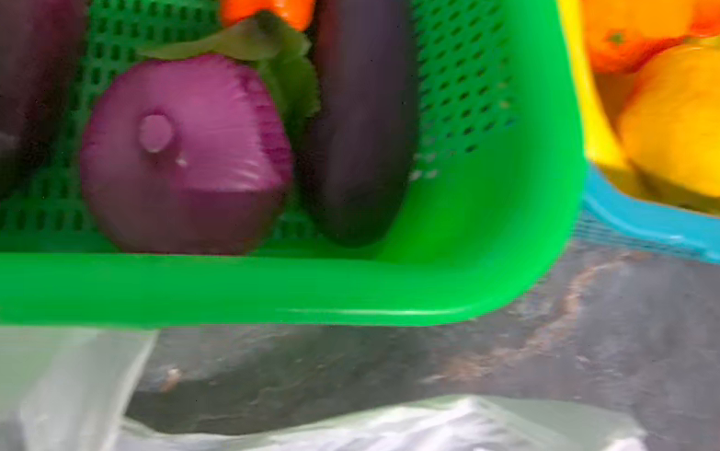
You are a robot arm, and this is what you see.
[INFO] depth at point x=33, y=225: 231 millimeters
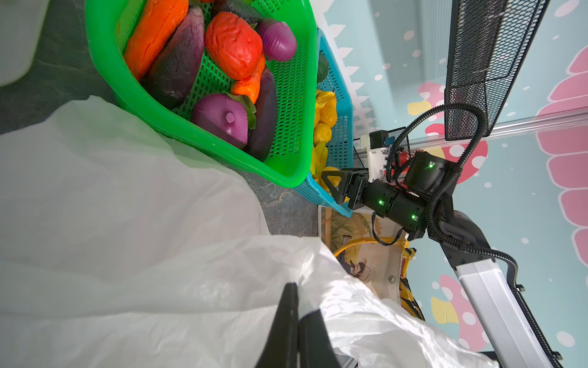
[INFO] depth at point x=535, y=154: 677 millimeters
